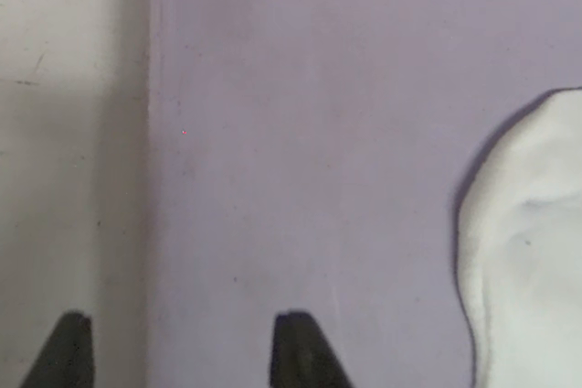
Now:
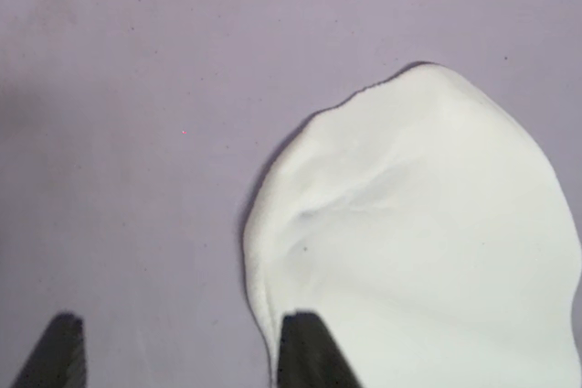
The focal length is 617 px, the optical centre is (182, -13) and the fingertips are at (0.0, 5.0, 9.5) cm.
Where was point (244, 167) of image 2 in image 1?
[467, 134]
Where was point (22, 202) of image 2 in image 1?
[224, 119]
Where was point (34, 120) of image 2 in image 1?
[243, 32]
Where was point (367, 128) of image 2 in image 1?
out of view
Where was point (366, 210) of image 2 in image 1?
out of view
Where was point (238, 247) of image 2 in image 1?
[451, 223]
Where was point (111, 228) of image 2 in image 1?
[315, 169]
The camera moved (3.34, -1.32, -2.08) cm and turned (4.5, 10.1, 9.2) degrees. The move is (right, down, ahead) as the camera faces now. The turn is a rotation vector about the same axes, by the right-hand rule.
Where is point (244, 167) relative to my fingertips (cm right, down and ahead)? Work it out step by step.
Match in image 1: (467, 134)
Lens distortion: small
With the camera's turn undone = (467, 134) rotated by (-4.5, -10.1, -9.2) degrees = (370, 137)
Parallax in x = 370 - 244 = 126 px
Pixels from centre = 370 - 182 = 188 px
Depth = (focal length * move right - pixels from centre * move ahead) / parallax = (617 * 3.34 - 188 * (-2.08)) / 126 = (2060.78 - (-391.04)) / 126 = 2451.82 / 126 = 19.5 cm
Right of the camera ~ 1.9 cm
Down from the camera ~ 5.3 cm
From the fingertips = (right, down, depth) - fingertips = (1.9, 5.3, 19.5) - (0.0, 5.0, 9.5) = (1.9, 0.3, 10.0) cm
Between the fingers? no
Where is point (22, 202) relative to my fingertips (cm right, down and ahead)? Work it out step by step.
Match in image 1: (224, 119)
Lens distortion: small
With the camera's turn undone = (224, 119) rotated by (-4.5, -10.1, -9.2) degrees = (140, 171)
Parallax in x = 140 - 22 = 118 px
Pixels from centre = 140 - 182 = -42 px
Depth = (focal length * move right - pixels from centre * move ahead) / parallax = (617 * 3.34 - (-42) * (-2.08)) / 118 = (2060.78 - 87.36) / 118 = 1973.42 / 118 = 16.7 cm
Right of the camera ~ -4.3 cm
Down from the camera ~ 5.4 cm
From the fingertips = (right, down, depth) - fingertips = (-4.3, 5.4, 16.7) - (0.0, 5.0, 9.5) = (-4.3, 0.4, 7.2) cm
Between the fingers? no
